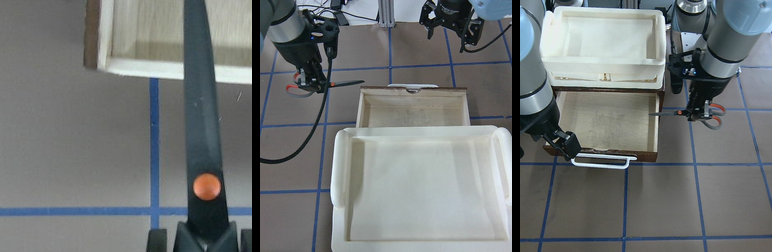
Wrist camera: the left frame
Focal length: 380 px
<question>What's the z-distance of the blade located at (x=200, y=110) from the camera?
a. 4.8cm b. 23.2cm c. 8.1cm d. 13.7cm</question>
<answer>d</answer>
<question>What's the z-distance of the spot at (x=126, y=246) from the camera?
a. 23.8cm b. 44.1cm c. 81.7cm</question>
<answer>b</answer>
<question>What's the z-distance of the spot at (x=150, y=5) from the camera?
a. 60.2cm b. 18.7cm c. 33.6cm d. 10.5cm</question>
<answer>c</answer>
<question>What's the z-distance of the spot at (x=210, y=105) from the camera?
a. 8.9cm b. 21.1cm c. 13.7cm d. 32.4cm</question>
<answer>c</answer>
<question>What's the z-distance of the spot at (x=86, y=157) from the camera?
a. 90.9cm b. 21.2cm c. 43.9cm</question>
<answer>c</answer>
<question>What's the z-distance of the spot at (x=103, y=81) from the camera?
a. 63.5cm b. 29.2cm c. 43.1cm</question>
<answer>c</answer>
